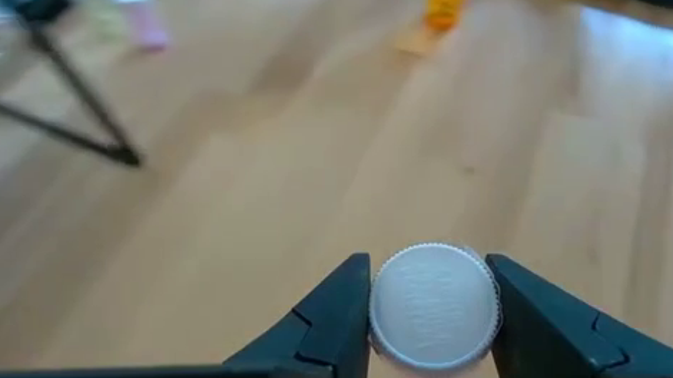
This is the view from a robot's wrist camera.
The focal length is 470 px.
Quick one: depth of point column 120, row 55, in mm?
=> Approximately 499 millimeters.
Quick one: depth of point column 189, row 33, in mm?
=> Approximately 513 millimeters.
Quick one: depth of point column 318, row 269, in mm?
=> Approximately 361 millimeters.
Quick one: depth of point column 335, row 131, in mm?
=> Approximately 433 millimeters.
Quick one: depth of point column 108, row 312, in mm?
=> Approximately 354 millimeters.
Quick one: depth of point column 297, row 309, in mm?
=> Approximately 76 millimeters.
